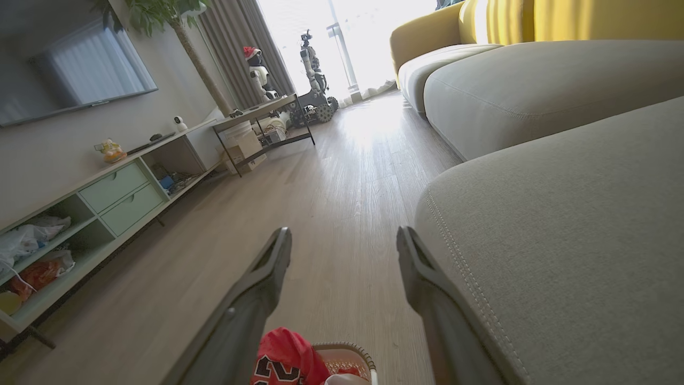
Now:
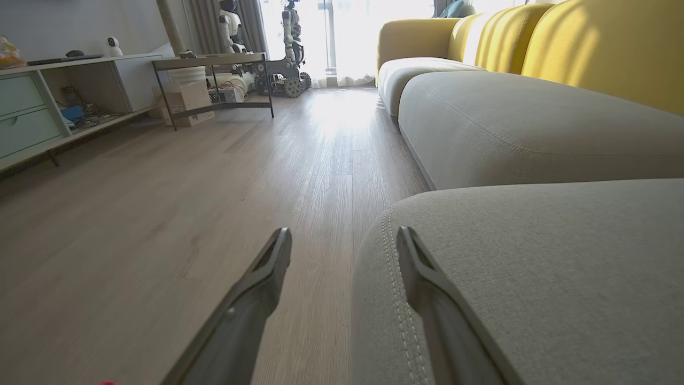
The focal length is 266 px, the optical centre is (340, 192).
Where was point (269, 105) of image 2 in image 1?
[309, 135]
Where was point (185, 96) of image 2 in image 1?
[241, 147]
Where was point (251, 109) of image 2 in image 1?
[295, 143]
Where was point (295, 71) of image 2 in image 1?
[322, 99]
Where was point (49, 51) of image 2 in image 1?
[135, 138]
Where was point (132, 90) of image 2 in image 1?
[202, 153]
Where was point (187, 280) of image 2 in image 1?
[290, 282]
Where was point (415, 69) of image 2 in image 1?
[431, 65]
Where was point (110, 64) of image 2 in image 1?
[183, 138]
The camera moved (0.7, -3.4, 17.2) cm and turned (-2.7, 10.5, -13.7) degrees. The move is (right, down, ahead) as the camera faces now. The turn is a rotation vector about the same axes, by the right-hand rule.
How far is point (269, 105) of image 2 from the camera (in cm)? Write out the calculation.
Same point in image 1: (309, 135)
Lens distortion: small
Corrected for the turn = (309, 135) rotated by (2.7, -10.5, 13.7) degrees = (275, 108)
Shift in x = 275 - 269 = 6 px, too small to triangulate
Estimated depth ≈ 215.9 cm
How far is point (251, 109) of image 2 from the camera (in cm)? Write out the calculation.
Same point in image 1: (295, 143)
Lens distortion: small
Corrected for the turn = (295, 143) rotated by (2.7, -10.5, 13.7) degrees = (258, 112)
Shift in x = 258 - 251 = 7 px, too small to triangulate
Estimated depth ≈ 252.5 cm
